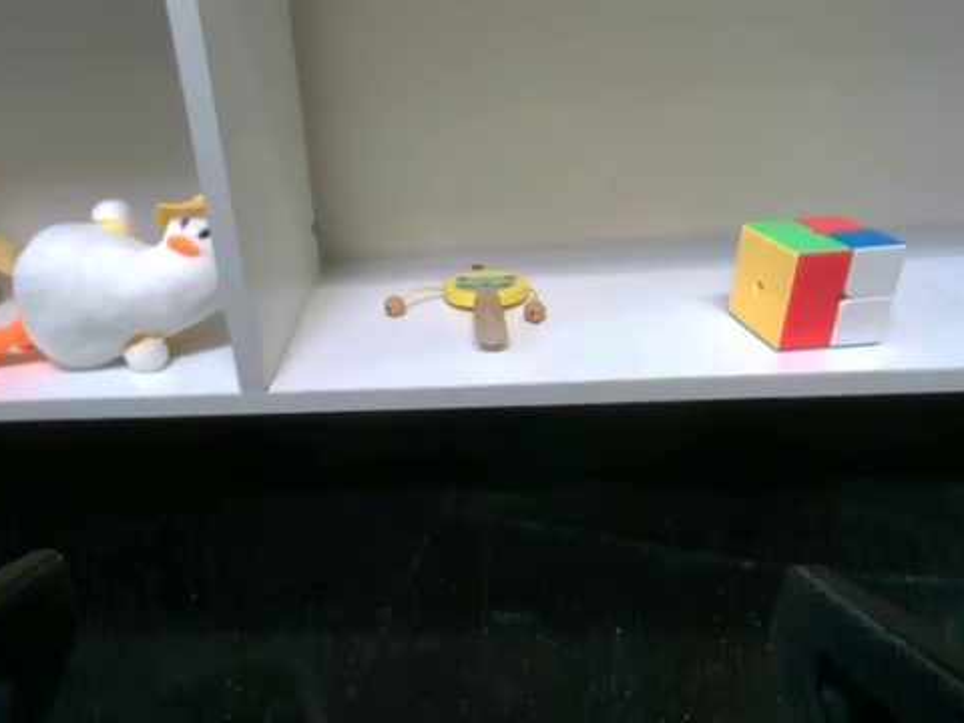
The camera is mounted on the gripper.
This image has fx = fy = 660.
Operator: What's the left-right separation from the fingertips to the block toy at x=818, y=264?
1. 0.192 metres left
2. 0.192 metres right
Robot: 2
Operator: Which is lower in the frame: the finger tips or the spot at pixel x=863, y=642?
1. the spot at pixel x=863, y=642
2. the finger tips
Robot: 1
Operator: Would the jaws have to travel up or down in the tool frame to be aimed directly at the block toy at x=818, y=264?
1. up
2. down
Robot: 2
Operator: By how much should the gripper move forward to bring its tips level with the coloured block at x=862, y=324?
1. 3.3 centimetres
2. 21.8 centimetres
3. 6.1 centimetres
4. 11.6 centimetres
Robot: 2
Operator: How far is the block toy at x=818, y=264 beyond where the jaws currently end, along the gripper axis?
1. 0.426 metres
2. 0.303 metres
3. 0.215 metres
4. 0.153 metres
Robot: 3
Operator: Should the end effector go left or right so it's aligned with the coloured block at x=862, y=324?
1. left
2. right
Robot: 2
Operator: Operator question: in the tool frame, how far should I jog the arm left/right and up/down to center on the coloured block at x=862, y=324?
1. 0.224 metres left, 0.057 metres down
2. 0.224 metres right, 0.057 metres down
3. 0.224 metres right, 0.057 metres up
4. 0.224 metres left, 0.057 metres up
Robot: 2
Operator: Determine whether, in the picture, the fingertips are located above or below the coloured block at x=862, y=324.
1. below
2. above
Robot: 1
